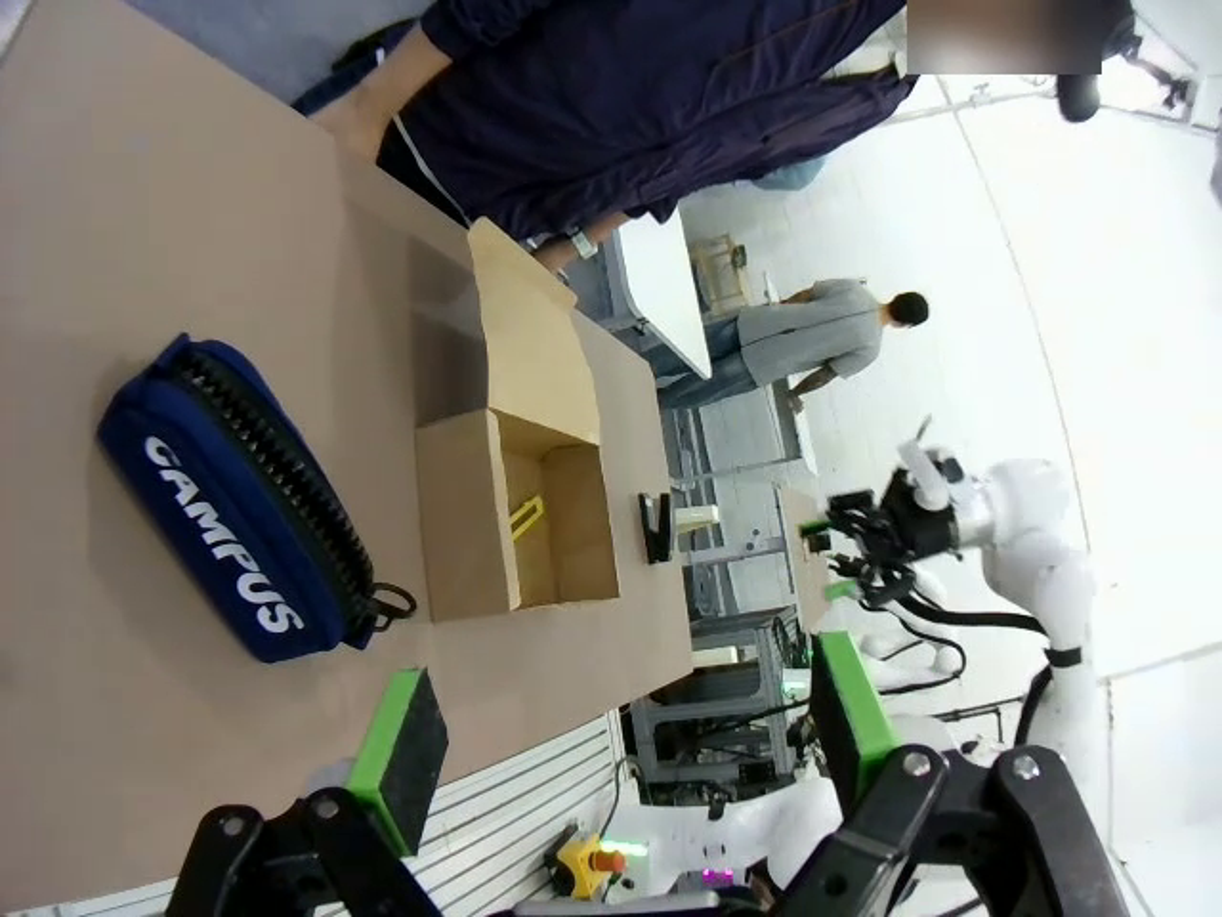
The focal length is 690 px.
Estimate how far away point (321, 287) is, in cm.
54.0
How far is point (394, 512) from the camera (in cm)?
58.3
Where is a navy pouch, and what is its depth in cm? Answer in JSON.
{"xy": [201, 440], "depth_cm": 31.5}
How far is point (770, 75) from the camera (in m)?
0.654
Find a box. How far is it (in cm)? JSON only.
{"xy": [472, 501], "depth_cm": 59.3}
